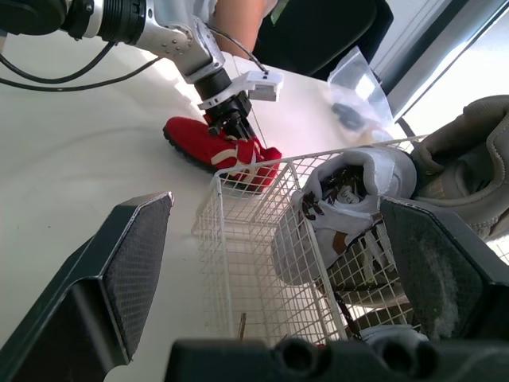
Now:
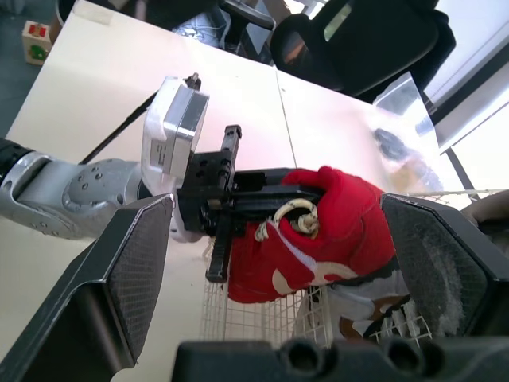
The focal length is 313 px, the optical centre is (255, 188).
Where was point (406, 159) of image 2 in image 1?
[363, 128]
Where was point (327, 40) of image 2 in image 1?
[274, 24]
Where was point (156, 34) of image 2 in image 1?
hidden
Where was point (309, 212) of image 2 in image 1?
moved
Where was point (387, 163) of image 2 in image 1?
[348, 133]
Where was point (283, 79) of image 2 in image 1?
[241, 65]
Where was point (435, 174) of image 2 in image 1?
[390, 136]
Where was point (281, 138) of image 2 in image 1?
hidden
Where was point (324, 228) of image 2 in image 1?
moved
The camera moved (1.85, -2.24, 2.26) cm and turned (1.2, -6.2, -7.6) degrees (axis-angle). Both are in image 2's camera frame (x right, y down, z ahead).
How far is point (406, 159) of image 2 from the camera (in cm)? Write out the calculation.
Same point in image 1: (363, 128)
Lens distortion: small
Without the rotation = (363, 128) rotated by (-1.2, 6.2, 7.6) degrees = (409, 150)
Disparity in y = 150 − 159 = -9 px, too small to triangulate
Estimated depth ≈ 64.7 cm
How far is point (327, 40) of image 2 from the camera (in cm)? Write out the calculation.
Same point in image 1: (274, 24)
Lens distortion: small
Without the rotation = (274, 24) rotated by (-1.2, 6.2, 7.6) degrees = (329, 36)
Disparity in y = 36 − 40 = -4 px, too small to triangulate
Estimated depth ≈ 108.2 cm
